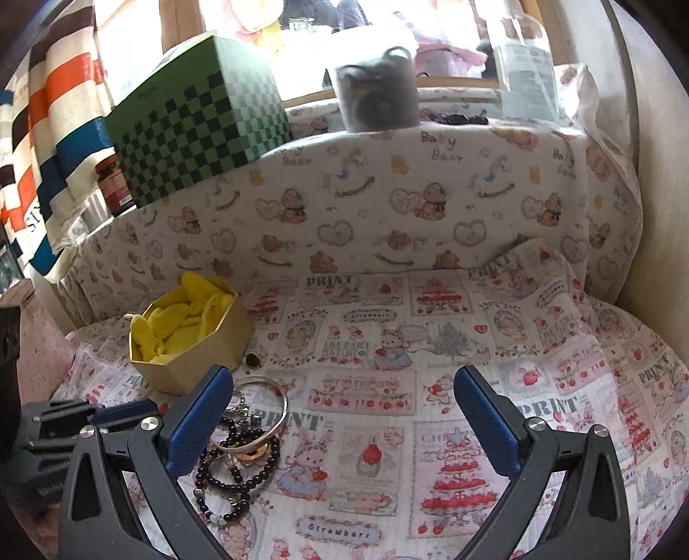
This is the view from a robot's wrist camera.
Depth reading at the point at (x=254, y=165)? A rough figure will do. approx. 22 cm
How far from the camera would you say the point at (x=342, y=81) is? A rough figure will do. approx. 19 cm
Which object has the greater depth, the point at (x=156, y=424) or the point at (x=234, y=267)? the point at (x=234, y=267)
Answer this for the image: the point at (x=158, y=225) closer to the camera than the point at (x=463, y=337)? True or false? false
